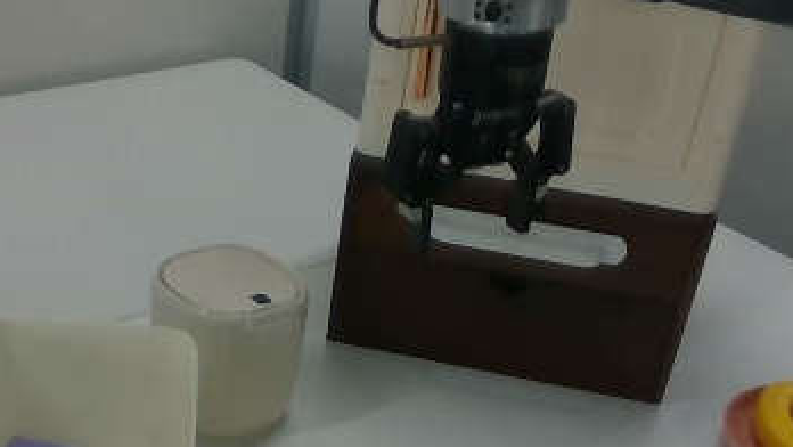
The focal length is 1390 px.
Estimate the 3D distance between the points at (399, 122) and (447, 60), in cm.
5.2
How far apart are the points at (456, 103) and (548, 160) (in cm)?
11.4
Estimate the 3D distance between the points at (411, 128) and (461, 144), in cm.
4.4
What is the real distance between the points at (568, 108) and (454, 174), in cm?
10.1
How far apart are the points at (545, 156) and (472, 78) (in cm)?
12.7
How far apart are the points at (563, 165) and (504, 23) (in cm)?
15.5
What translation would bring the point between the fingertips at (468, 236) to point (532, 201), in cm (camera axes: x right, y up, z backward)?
4.7, 2.5, 0.4
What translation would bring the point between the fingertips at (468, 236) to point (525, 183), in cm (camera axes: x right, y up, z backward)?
4.2, 3.9, 0.3
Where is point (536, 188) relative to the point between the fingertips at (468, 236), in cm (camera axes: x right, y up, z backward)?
5.0, 3.5, 0.4
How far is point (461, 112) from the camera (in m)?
0.964
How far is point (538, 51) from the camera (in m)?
0.935
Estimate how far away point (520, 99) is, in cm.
94.7
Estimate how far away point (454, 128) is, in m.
0.968
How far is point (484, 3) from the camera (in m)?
0.907
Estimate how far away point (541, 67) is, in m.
0.944
